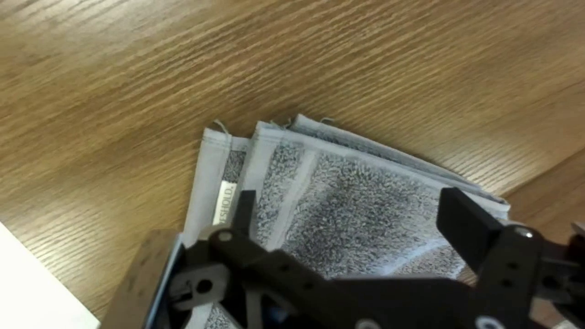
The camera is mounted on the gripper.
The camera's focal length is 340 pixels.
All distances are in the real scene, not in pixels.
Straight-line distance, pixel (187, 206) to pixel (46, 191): 7.1 cm.
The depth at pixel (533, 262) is 9.3 cm.
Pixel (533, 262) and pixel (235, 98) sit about 14.3 cm from each other.
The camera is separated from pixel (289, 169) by 17.9 cm.
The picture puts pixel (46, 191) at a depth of 17.5 cm.
